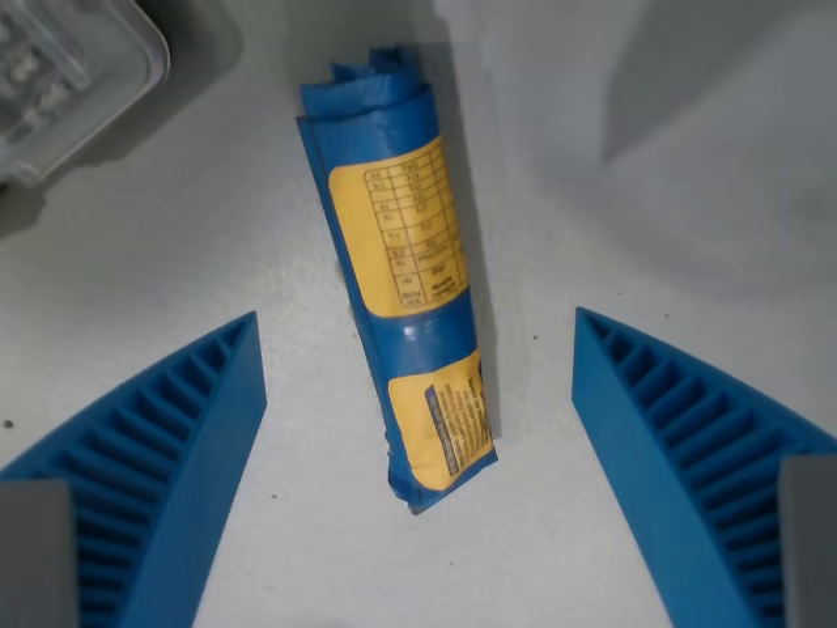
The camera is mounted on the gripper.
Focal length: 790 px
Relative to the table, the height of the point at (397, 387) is 2.7 cm.
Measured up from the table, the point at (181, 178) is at 0.0 cm.
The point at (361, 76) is 2.2 cm above the table.
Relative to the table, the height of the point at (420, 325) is 2.9 cm.
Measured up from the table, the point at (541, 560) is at 0.0 cm.
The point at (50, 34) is 2.0 cm above the table.
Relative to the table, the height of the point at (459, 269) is 2.3 cm.
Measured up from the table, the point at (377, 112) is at 2.8 cm.
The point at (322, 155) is 2.1 cm above the table.
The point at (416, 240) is 2.9 cm above the table.
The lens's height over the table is 24.3 cm.
